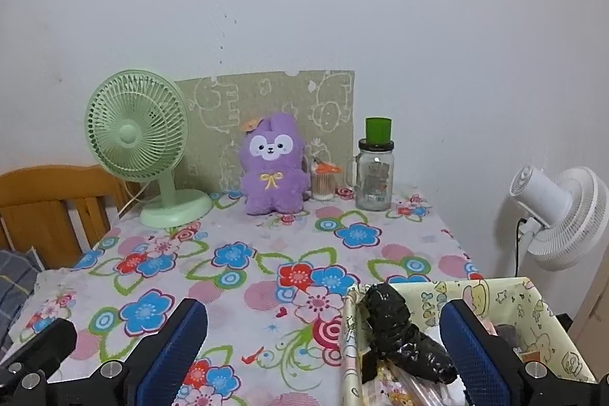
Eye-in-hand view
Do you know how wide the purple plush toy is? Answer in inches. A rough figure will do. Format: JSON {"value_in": 5}
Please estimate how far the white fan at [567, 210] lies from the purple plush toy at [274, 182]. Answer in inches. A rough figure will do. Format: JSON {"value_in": 27}
